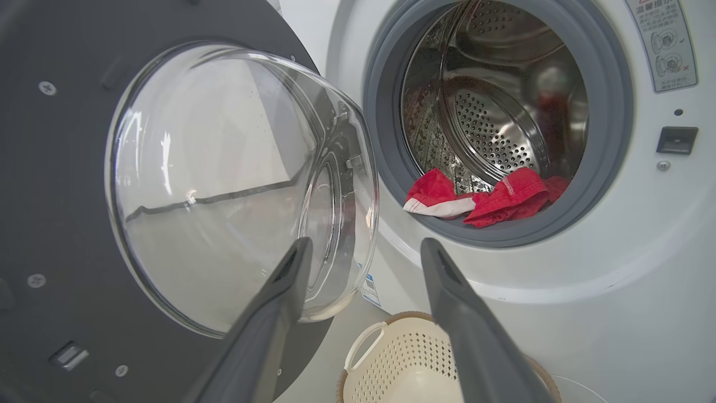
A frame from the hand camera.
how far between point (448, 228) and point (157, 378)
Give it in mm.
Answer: 367
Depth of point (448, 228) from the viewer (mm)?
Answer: 412
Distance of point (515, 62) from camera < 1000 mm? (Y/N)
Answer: Y
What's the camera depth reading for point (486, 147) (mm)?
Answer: 624
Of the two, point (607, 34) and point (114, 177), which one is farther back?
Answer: point (607, 34)
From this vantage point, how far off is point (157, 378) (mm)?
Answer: 176
